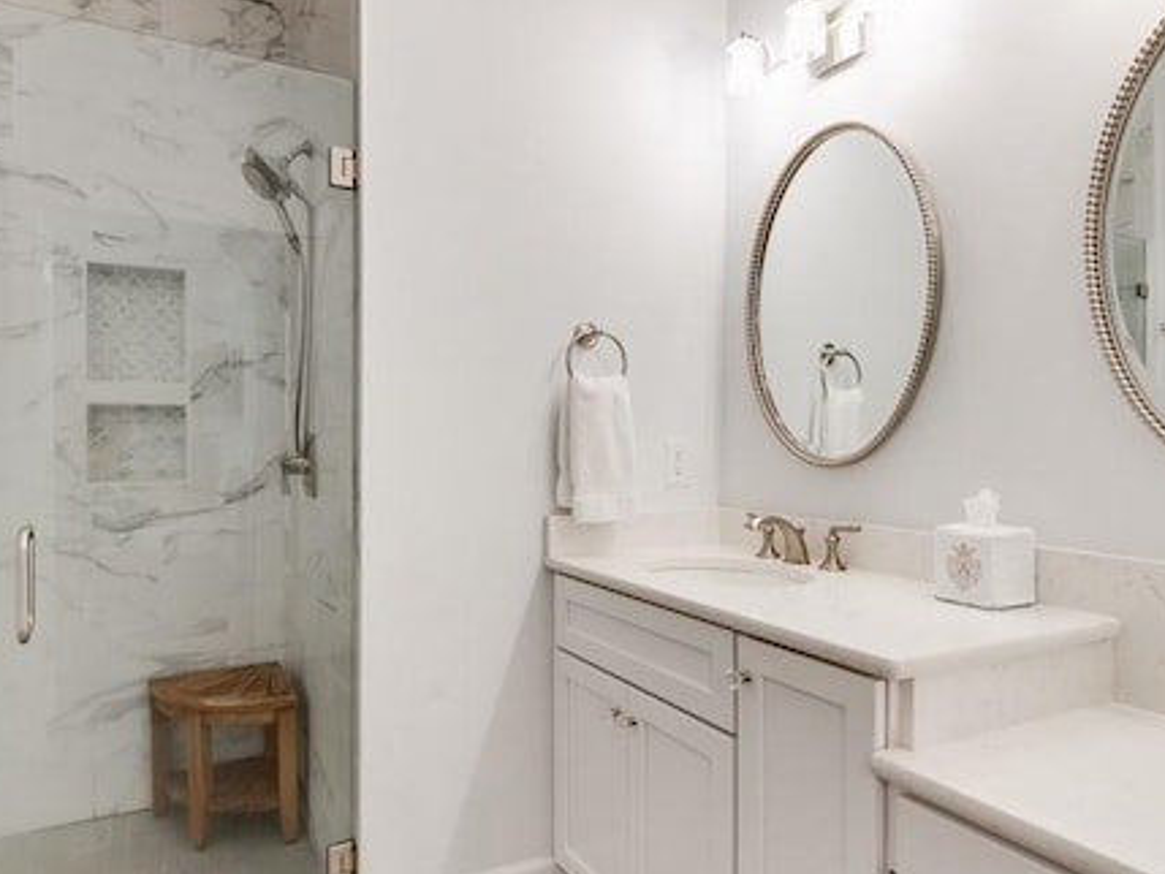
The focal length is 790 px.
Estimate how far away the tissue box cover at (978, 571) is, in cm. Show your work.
Endpoints: (932, 565), (1036, 565)
True size ≈ 18.2 cm
Apparent size = 1036 - 932 = 104 px
Distance from the camera = focal length * true size / apparent size = 790 * 18.2 / 104 = 138.2 cm
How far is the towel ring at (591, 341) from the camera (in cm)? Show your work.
Endpoints: (564, 359), (630, 359)
True size ≈ 16.9 cm
Apparent size = 630 - 564 = 66 px
Distance from the camera = focal length * true size / apparent size = 790 * 16.9 / 66 = 202.3 cm
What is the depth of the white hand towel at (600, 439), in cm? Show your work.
Endpoints: (599, 375), (594, 524)
True size ≈ 36.2 cm
Apparent size = sqrt((599 - 594)^2 + (524 - 375)^2) = 149 px
Distance from the camera = focal length * true size / apparent size = 790 * 36.2 / 149 = 191.9 cm
